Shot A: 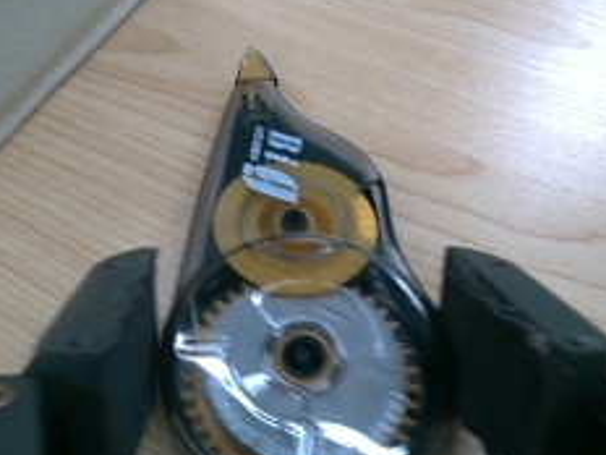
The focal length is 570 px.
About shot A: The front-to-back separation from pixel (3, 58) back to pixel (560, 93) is 31 millimeters.
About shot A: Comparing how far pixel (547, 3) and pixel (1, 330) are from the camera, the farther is pixel (547, 3).
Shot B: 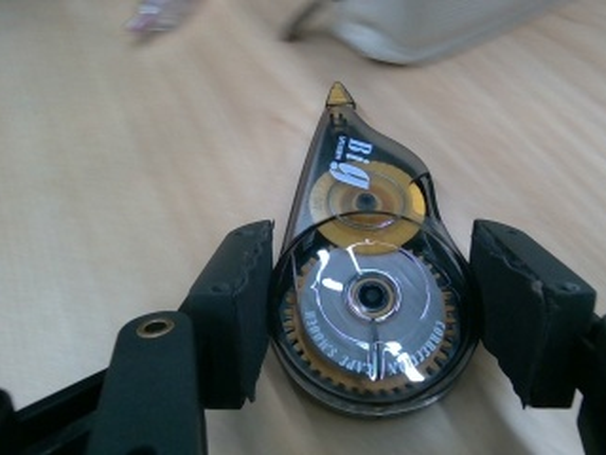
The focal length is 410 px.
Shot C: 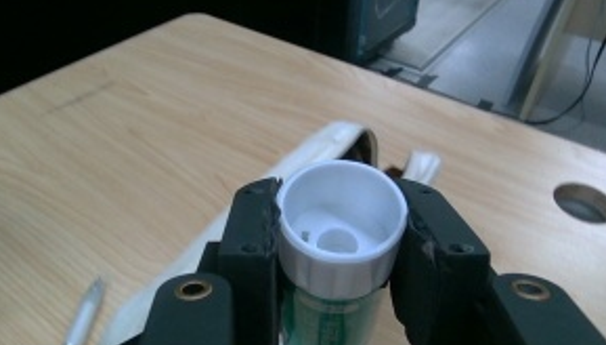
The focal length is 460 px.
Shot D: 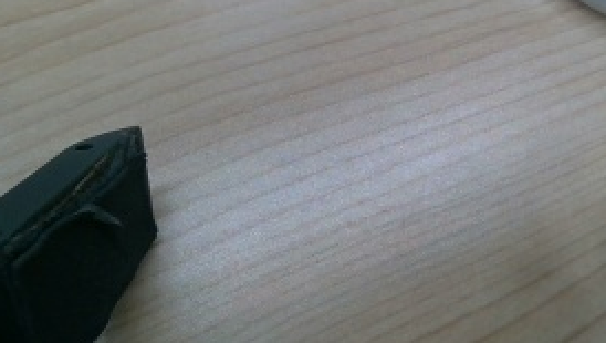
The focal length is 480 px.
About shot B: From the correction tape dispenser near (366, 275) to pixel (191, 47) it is 136 millimeters.
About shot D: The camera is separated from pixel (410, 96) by 116 millimeters.
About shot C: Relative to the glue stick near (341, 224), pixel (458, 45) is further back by 1930 millimeters.
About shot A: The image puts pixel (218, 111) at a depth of 143 millimeters.
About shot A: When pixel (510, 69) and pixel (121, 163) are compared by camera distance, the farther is pixel (510, 69).
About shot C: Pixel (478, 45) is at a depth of 2035 millimeters.
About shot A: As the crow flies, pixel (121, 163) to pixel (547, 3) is 131 millimeters.
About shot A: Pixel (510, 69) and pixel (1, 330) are 140 millimeters apart.
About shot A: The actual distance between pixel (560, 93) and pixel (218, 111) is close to 88 millimeters.
